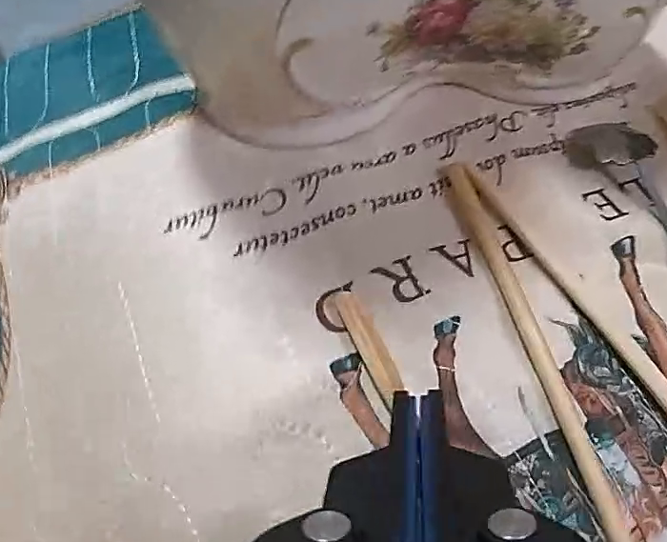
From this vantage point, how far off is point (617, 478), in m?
0.122
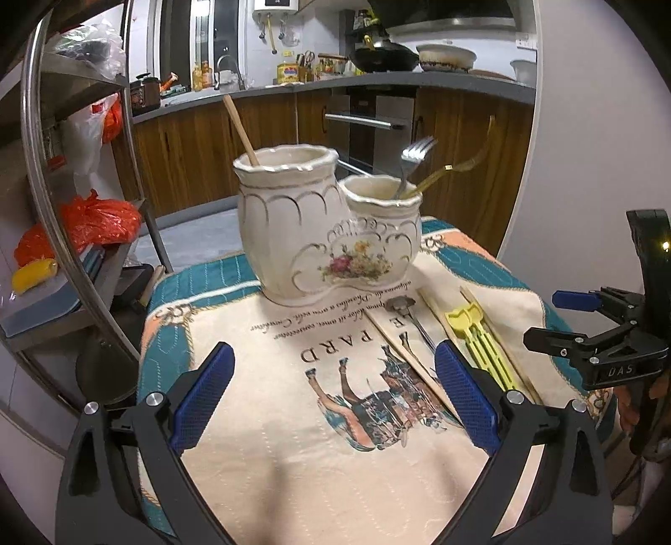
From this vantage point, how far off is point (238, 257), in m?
0.298
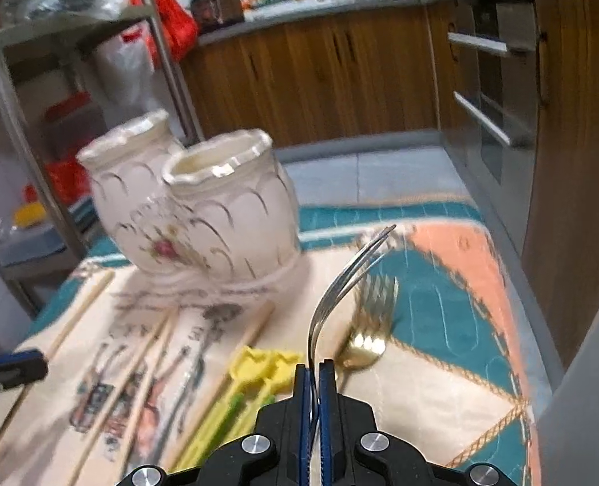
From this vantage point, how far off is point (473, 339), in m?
0.176
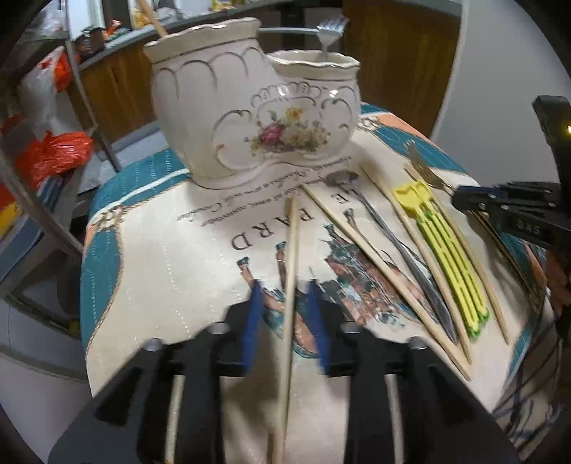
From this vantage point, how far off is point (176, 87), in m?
0.101
